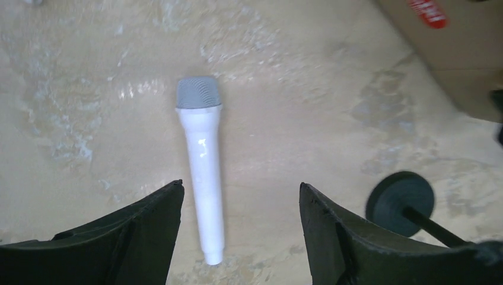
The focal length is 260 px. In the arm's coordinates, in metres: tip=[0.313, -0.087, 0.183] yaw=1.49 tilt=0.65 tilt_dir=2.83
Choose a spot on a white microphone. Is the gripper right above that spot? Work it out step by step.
White microphone: pixel (198, 97)
Where the gripper would land: (223, 136)
Offset right in the picture ≈ -0.027 m
Offset up in the picture ≈ 0.047 m
Picture right, in the arm's axes = (cos(yaw), sin(yaw)) = (cos(1.49), sin(1.49)) = (0.081, 0.997)
Picture up, in the arm's axes = (-sin(yaw), cos(yaw)) = (-0.997, 0.081)
Move = offset right × picture right + offset up × picture up = -0.027 × (0.081, 0.997) + 0.047 × (-0.997, 0.081) = (-0.049, -0.023) m
Goal = tip + move = (0.313, -0.087) + (-0.049, -0.023) = (0.264, -0.110) m
Distance to move = √((-0.049)² + (-0.023)²) = 0.054 m
Lined up (within 0.02 m)? 0.054 ≥ 0.02, so no
